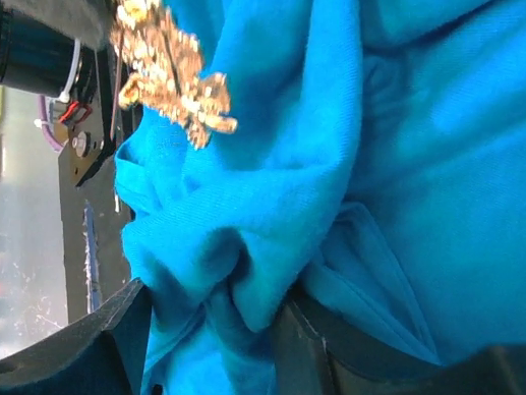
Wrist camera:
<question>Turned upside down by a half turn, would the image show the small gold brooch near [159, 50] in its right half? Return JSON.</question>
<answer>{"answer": "yes"}</answer>
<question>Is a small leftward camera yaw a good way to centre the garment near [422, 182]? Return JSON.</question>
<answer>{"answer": "no"}</answer>
